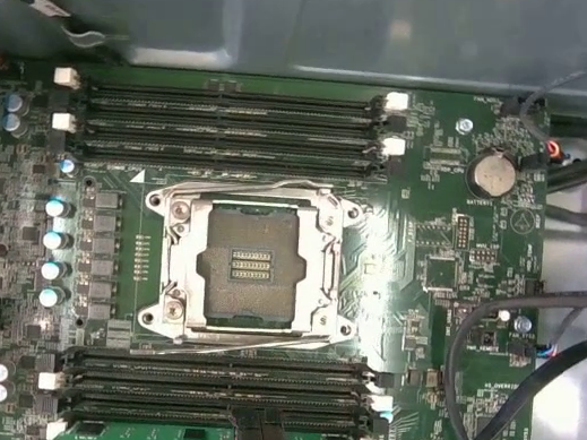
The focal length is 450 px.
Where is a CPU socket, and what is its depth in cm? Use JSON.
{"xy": [251, 251], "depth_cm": 21.2}
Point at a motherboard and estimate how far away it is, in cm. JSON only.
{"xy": [198, 249], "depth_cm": 20.6}
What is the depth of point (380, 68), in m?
0.20
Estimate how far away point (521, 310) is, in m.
0.22
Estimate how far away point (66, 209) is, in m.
0.21
